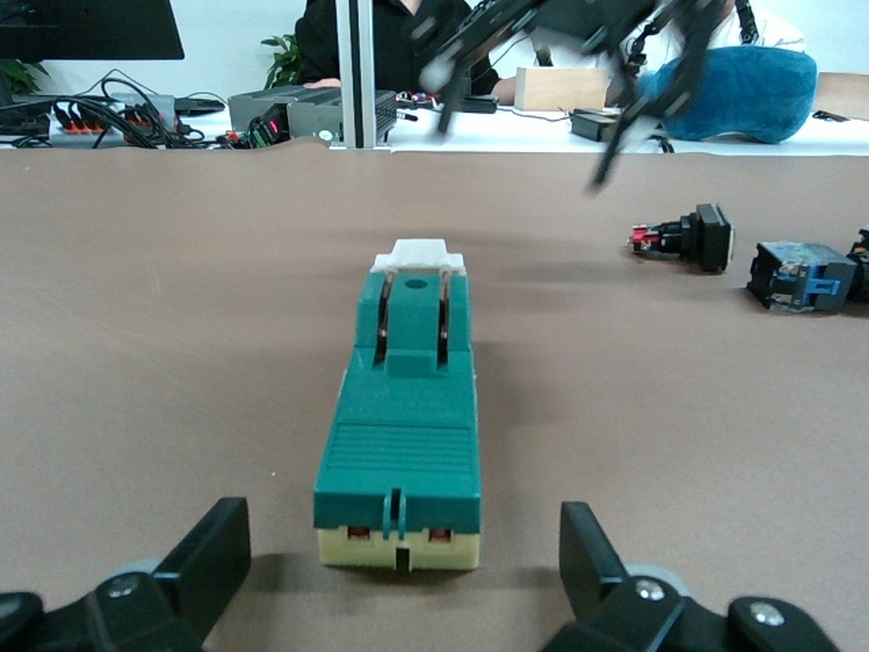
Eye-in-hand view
Input: Point to a switch.
Output: [401, 421]
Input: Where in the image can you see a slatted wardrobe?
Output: no slatted wardrobe in this image
